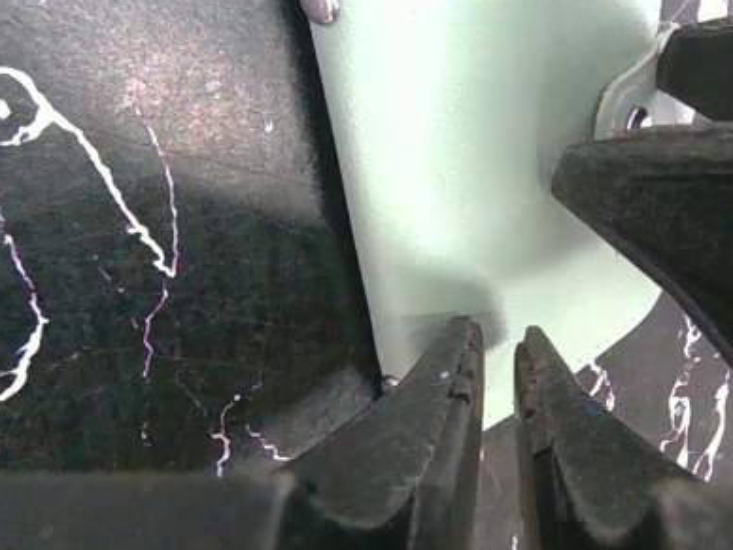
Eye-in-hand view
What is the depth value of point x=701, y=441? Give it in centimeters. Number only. 24.6
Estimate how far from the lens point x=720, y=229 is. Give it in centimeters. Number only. 11.5
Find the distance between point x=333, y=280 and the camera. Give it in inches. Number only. 5.8
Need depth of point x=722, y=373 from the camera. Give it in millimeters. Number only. 239
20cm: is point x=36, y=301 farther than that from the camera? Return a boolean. false
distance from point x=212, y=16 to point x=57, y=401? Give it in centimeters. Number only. 6.0
